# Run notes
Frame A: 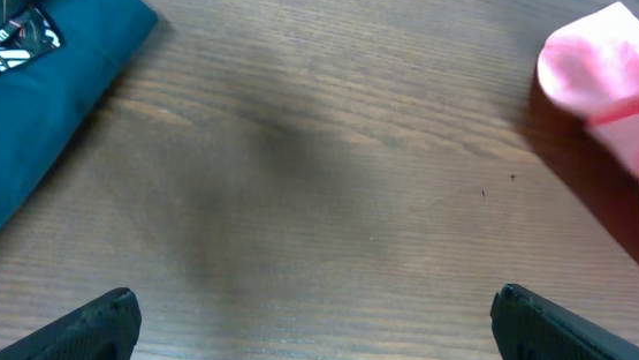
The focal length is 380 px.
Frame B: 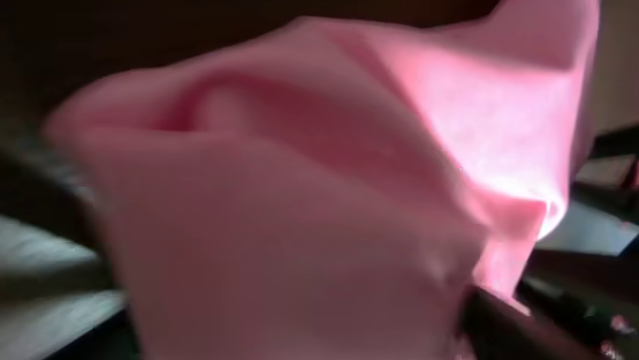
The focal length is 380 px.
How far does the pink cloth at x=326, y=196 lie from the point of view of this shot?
From the lens, the pink cloth at x=326, y=196 is about 95 millimeters away.
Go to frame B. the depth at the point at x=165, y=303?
Measured from the camera, the point at x=165, y=303 is 85 millimeters away.
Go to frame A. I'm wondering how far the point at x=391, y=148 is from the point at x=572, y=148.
Measured point to point, the point at x=572, y=148 and the point at x=391, y=148 are 199 millimeters apart.
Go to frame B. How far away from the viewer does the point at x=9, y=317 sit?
The range from the camera to the point at x=9, y=317 is 85 millimeters.
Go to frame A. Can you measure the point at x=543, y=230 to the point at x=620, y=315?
Measured in 3D, the distance from the point at x=543, y=230 to the point at x=620, y=315 is 94 millimeters.
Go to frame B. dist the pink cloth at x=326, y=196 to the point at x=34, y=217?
Measured point to point, the pink cloth at x=326, y=196 and the point at x=34, y=217 are 65 millimeters apart.
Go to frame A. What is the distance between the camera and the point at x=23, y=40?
Measured from the camera, the point at x=23, y=40 is 203 millimeters away.
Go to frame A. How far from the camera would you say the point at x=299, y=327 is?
Seen from the camera, the point at x=299, y=327 lies at a depth of 267 millimeters.
